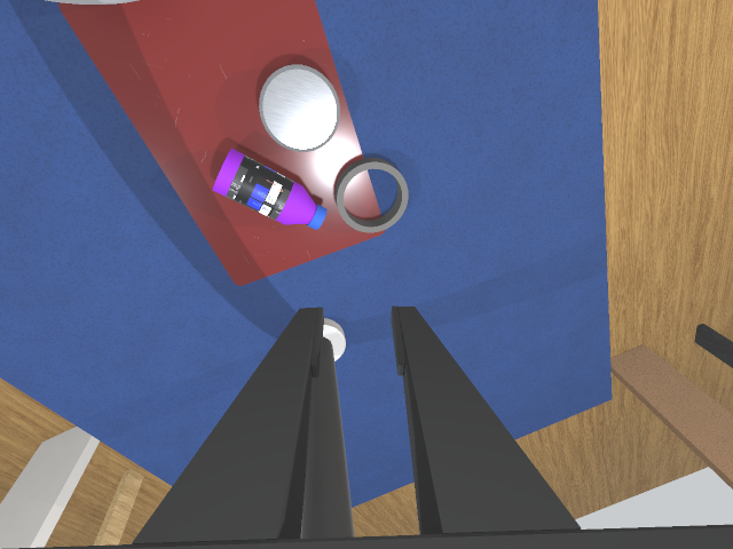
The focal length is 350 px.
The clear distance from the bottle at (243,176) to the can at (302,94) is 3.1 cm.
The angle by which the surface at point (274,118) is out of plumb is 90 deg.
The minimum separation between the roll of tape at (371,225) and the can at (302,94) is 4.3 cm.
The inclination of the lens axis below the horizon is 58 deg.
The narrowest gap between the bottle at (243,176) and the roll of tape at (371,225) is 1.4 cm.
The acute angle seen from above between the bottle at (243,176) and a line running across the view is 32 deg.
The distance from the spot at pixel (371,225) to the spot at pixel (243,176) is 17.0 cm.
